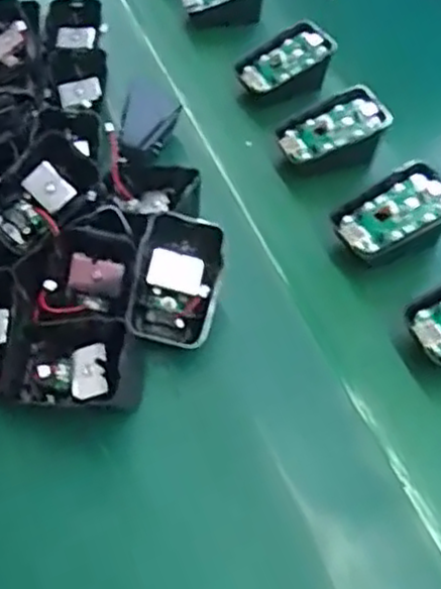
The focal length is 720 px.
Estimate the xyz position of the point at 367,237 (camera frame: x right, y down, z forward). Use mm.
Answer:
(86, -34, 433)

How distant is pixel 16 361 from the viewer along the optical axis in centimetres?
37.1

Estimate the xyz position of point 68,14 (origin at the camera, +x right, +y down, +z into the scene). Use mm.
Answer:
(-120, -221, 541)

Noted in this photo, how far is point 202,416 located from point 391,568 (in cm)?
10.8

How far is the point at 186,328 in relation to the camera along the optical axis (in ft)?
1.299

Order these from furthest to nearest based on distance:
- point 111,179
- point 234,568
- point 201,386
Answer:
point 111,179 → point 201,386 → point 234,568

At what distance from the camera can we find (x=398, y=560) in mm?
338

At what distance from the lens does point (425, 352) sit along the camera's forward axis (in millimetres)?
388

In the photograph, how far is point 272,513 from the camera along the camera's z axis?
1.158 feet

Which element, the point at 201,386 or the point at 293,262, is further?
the point at 293,262

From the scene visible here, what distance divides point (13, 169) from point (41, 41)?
0.528 ft

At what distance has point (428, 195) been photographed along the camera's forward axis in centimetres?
44.1

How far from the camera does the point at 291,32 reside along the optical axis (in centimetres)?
54.1

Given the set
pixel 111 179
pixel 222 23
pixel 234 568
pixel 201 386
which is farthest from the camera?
pixel 222 23

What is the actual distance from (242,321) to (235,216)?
0.091 metres

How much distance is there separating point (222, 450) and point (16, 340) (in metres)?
0.119

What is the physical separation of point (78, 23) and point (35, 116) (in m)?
0.137

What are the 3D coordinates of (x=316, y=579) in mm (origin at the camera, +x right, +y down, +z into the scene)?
(41, 124, 339)

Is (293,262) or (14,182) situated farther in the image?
(293,262)

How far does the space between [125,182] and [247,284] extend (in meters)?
0.100

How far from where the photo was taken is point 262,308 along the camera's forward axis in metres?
0.448

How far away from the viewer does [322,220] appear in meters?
0.476
